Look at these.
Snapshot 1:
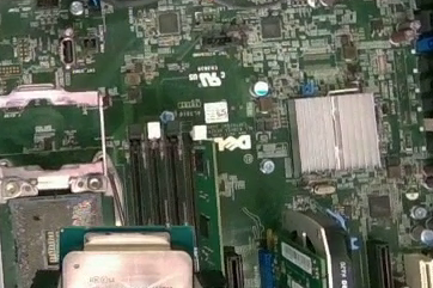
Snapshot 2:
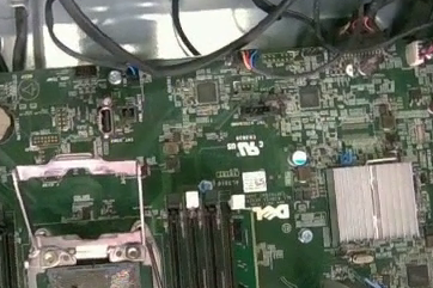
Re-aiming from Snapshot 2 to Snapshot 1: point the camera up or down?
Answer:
Down
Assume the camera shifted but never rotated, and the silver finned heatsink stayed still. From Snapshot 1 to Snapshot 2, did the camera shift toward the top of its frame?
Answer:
Yes
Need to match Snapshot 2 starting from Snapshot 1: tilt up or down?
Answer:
Up
